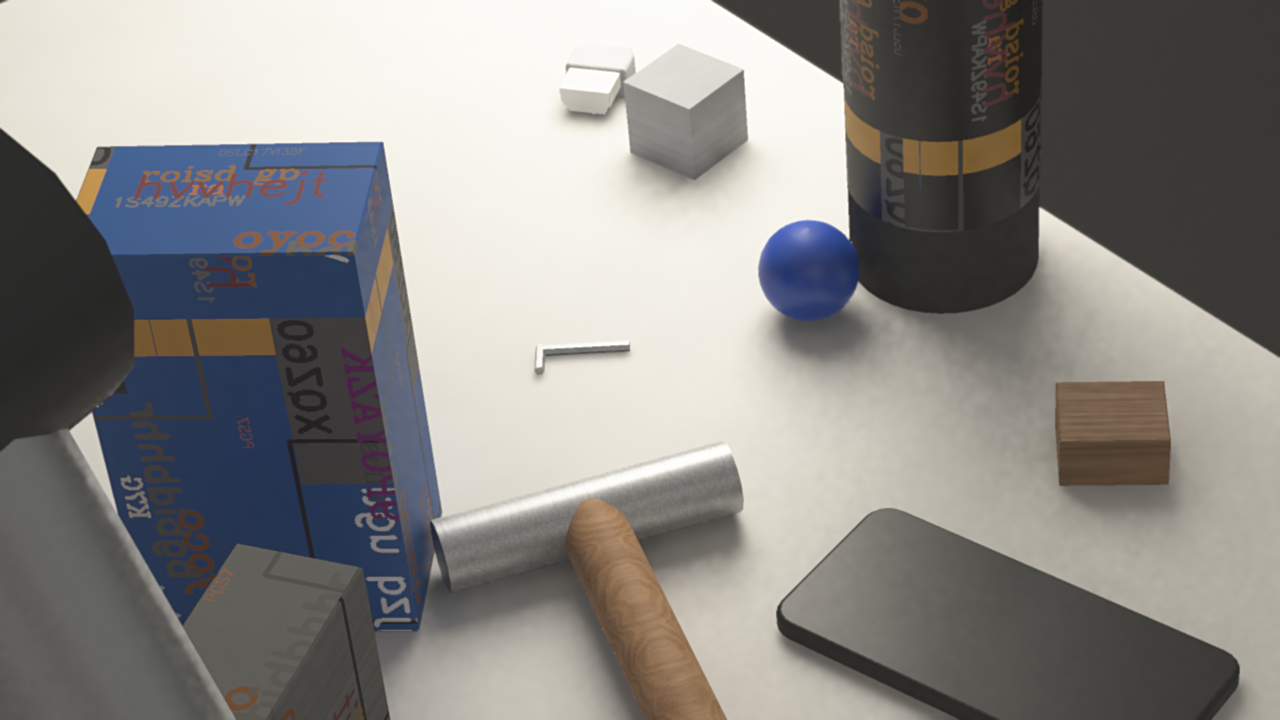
Of the plug and the phone, which is a longer way from the camera? Answer: plug
Before I do anything, I need to know how wide the block at <1112, 433> is. In centimeters, please. Number only. Answer: 4.0
